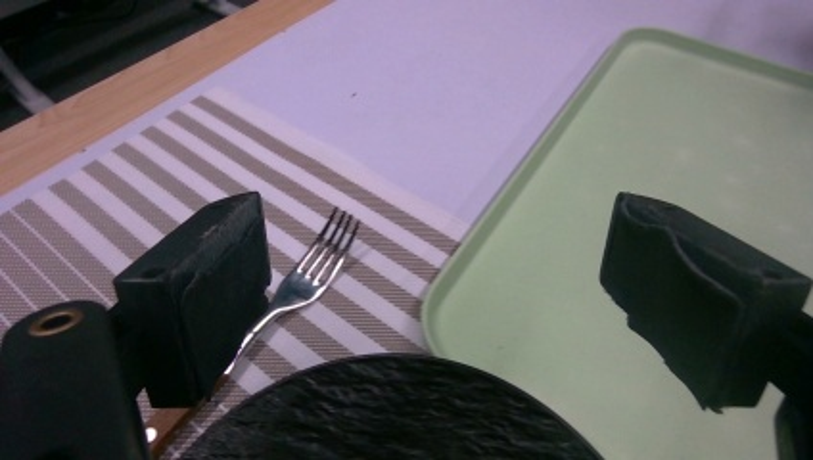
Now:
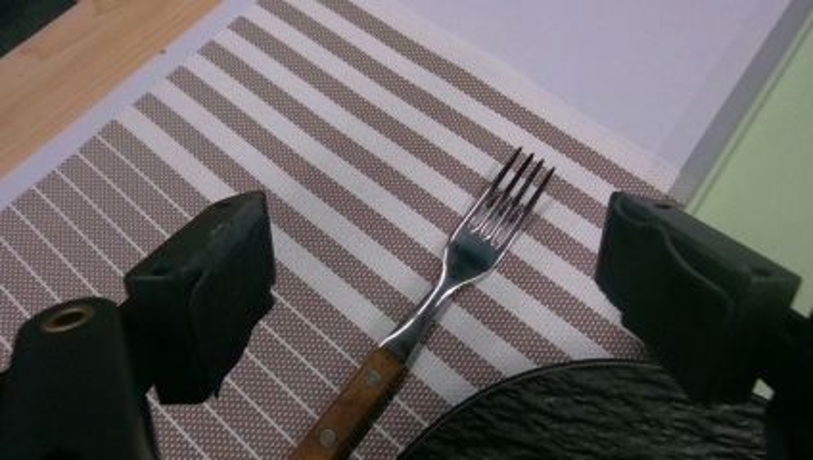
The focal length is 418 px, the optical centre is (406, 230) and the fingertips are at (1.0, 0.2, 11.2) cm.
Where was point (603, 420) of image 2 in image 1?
[375, 404]
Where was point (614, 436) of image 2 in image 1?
[384, 417]
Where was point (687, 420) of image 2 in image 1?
[441, 400]
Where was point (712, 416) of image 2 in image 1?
[458, 394]
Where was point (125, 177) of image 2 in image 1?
[28, 243]
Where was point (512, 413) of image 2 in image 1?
[300, 400]
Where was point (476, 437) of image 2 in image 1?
[268, 421]
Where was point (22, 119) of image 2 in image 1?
out of view
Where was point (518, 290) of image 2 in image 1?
[334, 316]
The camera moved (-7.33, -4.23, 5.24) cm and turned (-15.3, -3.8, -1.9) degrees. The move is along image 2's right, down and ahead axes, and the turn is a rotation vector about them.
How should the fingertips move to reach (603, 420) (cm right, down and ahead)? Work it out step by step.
Match in image 1: (375, 404)
Lens distortion: small
Corrected for the turn = (375, 404) rotated by (15.3, 3.8, 1.9) degrees = (401, 283)
Disparity in x = 401 - 603 = -202 px
Pixels from centre = 401 - 406 = -5 px
Depth = (focal length * move right - pixels from centre * move ahead) / disparity = (418 * (-7.33) - (-5) * 5.24) / (-202) = (-3063.94 - (-26.2)) / (-202) = -3037.74 / (-202) = 15.0 cm
Right of the camera = (x - centre x) * depth / focal length = (603 - 406) * 15.0 / 418 = 7.1 cm
Down from the camera = (y - centre y) * depth / focal length = (420 - 230) * 15.0 / 418 = 6.8 cm
From the fingertips = (right, down, depth) - fingertips = (7.1, 6.8, 15.0) - (1.0, 0.2, 11.2) = (6.1, 6.6, 3.8) cm
Between the fingers? no
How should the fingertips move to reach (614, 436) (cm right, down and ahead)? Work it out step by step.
Match in image 1: (384, 417)
Lens distortion: small
Corrected for the turn = (384, 417) rotated by (15.3, 3.8, 1.9) degrees = (409, 294)
Disparity in x = 409 - 614 = -205 px
Pixels from centre = 409 - 406 = 3 px
Depth = (focal length * move right - pixels from centre * move ahead) / disparity = (418 * (-7.33) - 3 * 5.24) / (-205) = (-3063.94 - 15.72) / (-205) = -3079.66 / (-205) = 15.0 cm
Right of the camera = (x - centre x) * depth / focal length = (614 - 406) * 15.0 / 418 = 7.5 cm
Down from the camera = (y - centre y) * depth / focal length = (436 - 230) * 15.0 / 418 = 7.4 cm
From the fingertips = (right, down, depth) - fingertips = (7.5, 7.4, 15.0) - (1.0, 0.2, 11.2) = (6.5, 7.2, 3.8) cm
Between the fingers? no
